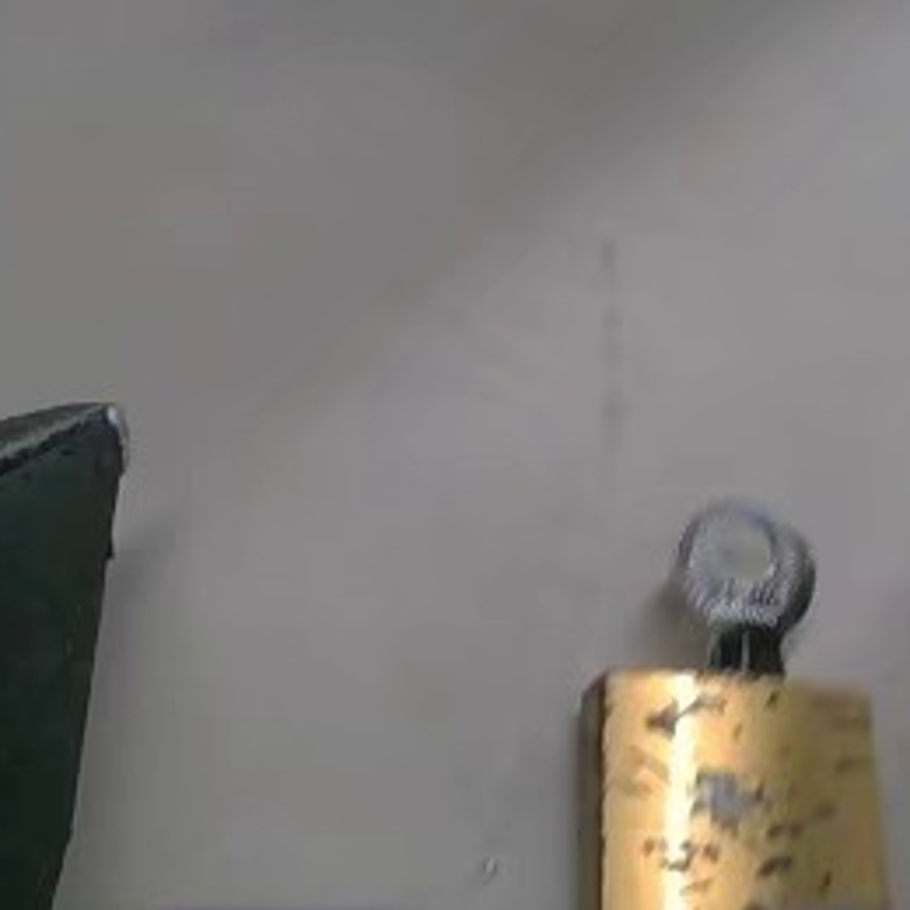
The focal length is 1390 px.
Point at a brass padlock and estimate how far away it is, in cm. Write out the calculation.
Location: (740, 803)
Endpoints: (584, 748), (870, 726)
Span in the image = sqrt((870 - 584)**2 + (748 - 726)**2) = 287 px
Actual span ~ 2.2 cm
Depth = focal length * actual span / span in the image = 1390 * 2.2 / 287 = 10.7 cm
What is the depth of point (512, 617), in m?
0.115
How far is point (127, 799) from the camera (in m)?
0.104
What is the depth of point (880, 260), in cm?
14.1
